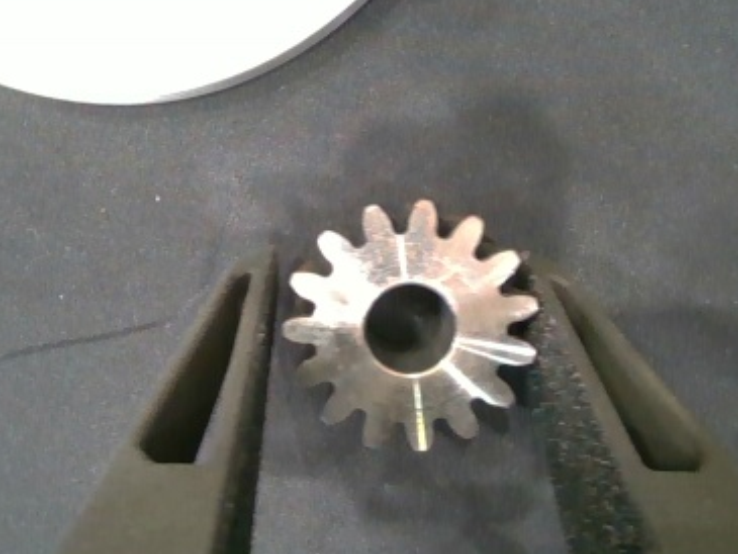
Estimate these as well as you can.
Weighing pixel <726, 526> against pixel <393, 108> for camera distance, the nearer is pixel <726, 526>.
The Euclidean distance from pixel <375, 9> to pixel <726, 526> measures 10.1 cm.
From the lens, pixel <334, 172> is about 12.8 cm away.
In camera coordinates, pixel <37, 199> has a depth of 12.7 cm.
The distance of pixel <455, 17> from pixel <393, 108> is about 2.0 cm.
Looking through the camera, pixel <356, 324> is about 11.2 cm away.
